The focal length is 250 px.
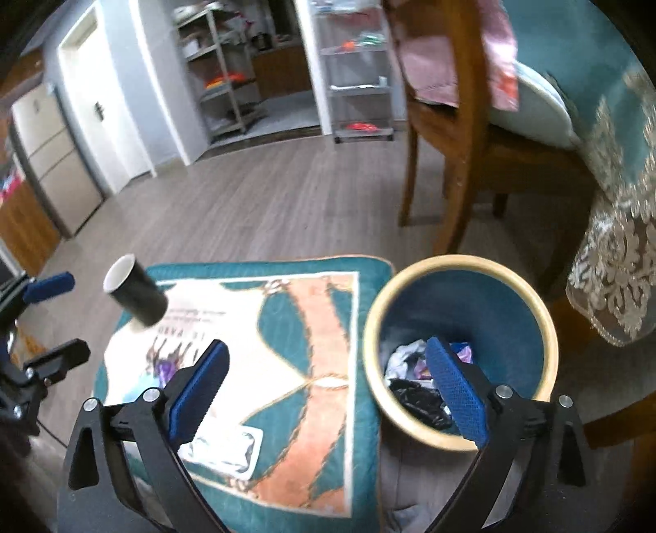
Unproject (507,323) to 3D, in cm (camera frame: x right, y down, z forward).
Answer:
(27.9, 8.2, 31.5)

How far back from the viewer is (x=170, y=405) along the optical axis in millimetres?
62

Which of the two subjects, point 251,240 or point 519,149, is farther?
point 251,240

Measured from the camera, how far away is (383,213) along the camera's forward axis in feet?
2.75

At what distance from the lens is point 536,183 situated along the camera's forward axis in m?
0.28

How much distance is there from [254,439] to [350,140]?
4.820 feet

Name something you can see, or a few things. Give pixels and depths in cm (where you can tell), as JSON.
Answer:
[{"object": "teal cushion", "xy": [328, 410], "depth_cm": 25.7}, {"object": "flat clear wrapper", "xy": [224, 447]}, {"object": "trash bin", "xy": [545, 312]}, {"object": "black paper cup", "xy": [135, 289], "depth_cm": 32.7}]

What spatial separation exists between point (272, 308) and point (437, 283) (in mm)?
247

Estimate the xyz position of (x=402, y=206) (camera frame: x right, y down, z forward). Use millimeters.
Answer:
(227, -199, 732)

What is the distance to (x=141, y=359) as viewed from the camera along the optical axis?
33.0 cm

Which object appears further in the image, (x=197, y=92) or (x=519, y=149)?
(x=197, y=92)

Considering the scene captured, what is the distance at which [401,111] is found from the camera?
1.29 metres

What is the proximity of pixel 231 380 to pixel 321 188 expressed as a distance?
0.87 m

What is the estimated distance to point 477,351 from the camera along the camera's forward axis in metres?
0.40

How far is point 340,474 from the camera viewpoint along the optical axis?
0.20 m

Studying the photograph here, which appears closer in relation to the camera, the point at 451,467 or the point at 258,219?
the point at 451,467

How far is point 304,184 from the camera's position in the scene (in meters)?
1.05

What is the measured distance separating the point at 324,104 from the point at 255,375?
1528 millimetres
